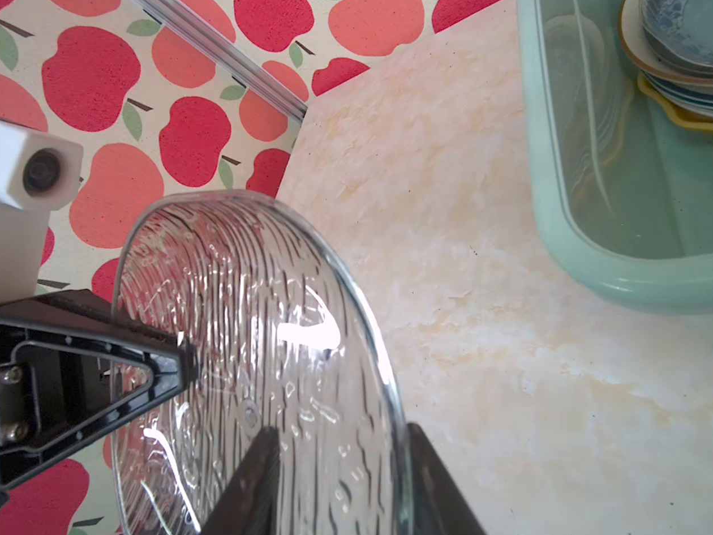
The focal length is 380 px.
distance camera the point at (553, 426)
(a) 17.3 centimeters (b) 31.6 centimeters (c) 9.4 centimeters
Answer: (b)
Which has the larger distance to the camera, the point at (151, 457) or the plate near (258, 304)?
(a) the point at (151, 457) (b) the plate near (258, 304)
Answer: (a)
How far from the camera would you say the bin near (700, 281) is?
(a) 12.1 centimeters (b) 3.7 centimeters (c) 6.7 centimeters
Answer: (a)
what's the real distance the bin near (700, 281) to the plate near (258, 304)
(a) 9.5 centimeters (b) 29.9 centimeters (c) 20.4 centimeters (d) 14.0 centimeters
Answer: (d)
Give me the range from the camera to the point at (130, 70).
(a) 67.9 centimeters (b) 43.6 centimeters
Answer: (a)
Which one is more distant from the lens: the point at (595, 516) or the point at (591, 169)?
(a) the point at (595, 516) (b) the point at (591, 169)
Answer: (a)
